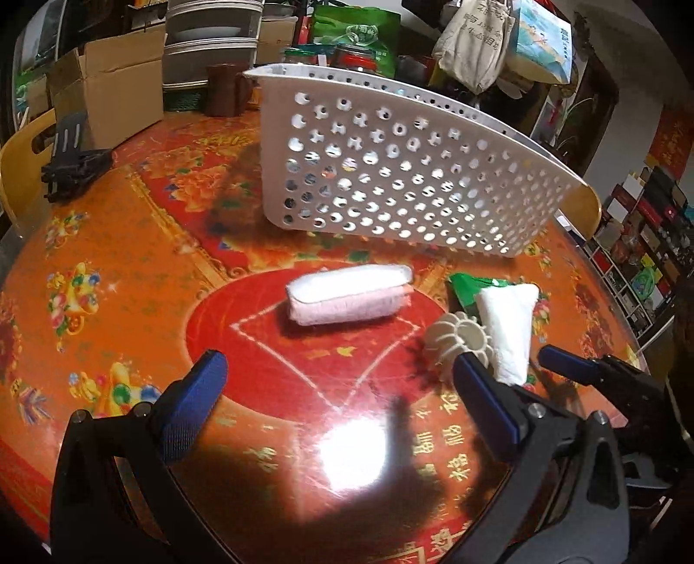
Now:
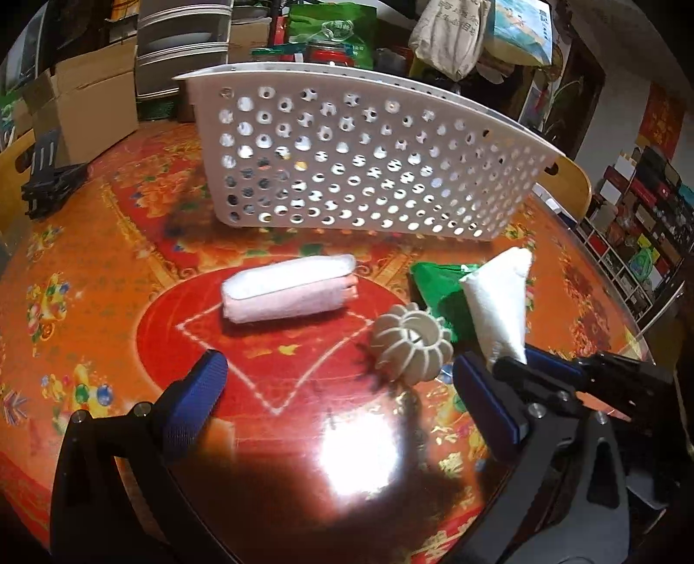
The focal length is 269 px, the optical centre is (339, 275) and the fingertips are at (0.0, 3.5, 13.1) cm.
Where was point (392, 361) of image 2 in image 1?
[444, 363]
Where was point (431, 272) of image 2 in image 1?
[468, 283]
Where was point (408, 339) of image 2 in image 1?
[461, 344]
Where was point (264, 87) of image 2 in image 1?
[342, 97]
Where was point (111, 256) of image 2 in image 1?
[148, 249]
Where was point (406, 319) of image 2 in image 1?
[458, 326]
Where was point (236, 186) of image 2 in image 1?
[295, 190]
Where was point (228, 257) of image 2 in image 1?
[279, 258]
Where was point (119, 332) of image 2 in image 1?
[164, 330]
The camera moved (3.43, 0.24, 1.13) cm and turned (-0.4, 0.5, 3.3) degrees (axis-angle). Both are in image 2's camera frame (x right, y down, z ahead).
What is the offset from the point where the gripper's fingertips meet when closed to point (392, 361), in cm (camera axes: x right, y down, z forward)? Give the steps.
Match in image 1: (444, 363)
Lens distortion: too large to triangulate
Depth by eye: about 12.4 cm
Right of the camera: about 2.6 cm
Down from the camera: about 4.2 cm
From the fingertips = (right, down, depth) - fingertips = (2.6, 4.2, 12.4) - (0.0, 3.5, 13.1) = (2.6, 0.7, -0.7) cm
If I closed now, would that point be between the fingertips? maybe
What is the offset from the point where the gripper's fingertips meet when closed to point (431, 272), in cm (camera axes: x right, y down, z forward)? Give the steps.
Match in image 1: (468, 283)
Lens distortion: too large to triangulate
Depth by eye: about 17.9 cm
Right of the camera: about 6.4 cm
Down from the camera: about -0.2 cm
From the fingertips = (right, down, depth) - fingertips = (6.4, -0.2, 17.9) - (0.0, 3.5, 13.1) = (6.4, -3.7, 4.8) cm
If I closed now, would that point be between the fingertips? no
